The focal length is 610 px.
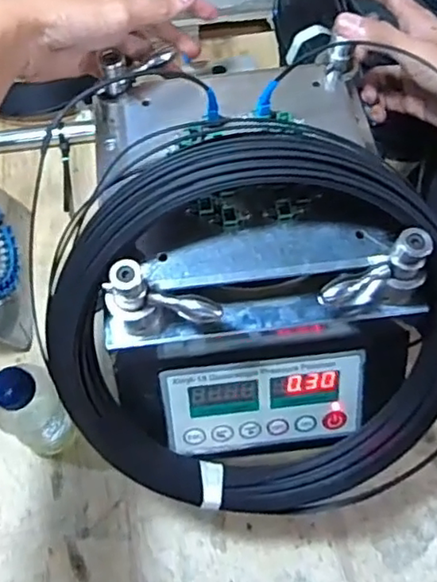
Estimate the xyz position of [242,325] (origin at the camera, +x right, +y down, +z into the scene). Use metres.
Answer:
(0.015, 0.022, 0.414)

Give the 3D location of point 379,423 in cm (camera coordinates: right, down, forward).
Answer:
(12.0, 9.7, 48.2)

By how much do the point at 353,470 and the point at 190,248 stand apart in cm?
20.9

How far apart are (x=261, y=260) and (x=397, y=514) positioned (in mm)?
333

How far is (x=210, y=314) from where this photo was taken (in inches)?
15.29

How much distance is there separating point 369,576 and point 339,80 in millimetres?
433

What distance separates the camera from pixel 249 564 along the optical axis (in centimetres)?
58.2

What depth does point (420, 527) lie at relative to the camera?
0.598m

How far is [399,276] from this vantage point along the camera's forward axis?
0.392m

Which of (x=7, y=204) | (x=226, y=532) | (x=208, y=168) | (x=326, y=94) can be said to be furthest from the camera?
(x=7, y=204)

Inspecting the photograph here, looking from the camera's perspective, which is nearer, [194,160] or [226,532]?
[194,160]

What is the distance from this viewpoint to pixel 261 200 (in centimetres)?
40.8

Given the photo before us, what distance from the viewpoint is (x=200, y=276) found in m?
0.390

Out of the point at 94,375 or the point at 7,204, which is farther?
the point at 7,204

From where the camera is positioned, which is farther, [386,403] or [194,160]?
[386,403]

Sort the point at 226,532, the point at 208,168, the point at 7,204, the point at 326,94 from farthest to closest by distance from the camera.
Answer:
the point at 7,204 > the point at 226,532 > the point at 326,94 > the point at 208,168

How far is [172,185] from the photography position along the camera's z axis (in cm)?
39.8

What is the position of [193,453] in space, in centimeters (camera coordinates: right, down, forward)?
(-2.1, 12.7, 50.3)

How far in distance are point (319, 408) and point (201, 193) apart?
0.670ft

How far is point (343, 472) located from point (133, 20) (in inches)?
14.04

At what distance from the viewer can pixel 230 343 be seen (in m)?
0.484

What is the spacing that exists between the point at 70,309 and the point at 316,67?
0.261 m

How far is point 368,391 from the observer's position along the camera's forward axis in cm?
48.8
